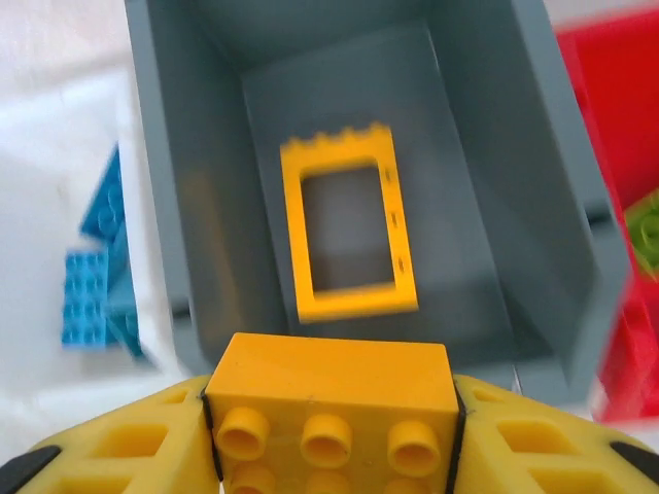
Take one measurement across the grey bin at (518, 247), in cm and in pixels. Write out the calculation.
Actual span ~ 15.4 cm
Edge pixels: (155, 201), (609, 201)
Span in pixels = 609 - 155 = 454 px
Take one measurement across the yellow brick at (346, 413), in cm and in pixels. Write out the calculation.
Actual span ~ 4.4 cm
Edge pixels: (212, 413), (456, 413)
Span in pixels = 456 - 212 = 244 px
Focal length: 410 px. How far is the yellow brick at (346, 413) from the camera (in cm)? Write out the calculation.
Depth = focal length * actual span / span in pixels = 410 * 4.4 / 244 = 7.4 cm
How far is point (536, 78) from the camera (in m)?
0.133
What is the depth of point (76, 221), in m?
0.287
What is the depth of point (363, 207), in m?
0.248
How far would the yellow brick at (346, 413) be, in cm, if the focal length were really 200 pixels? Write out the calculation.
Depth = focal length * actual span / span in pixels = 200 * 4.4 / 244 = 3.6 cm
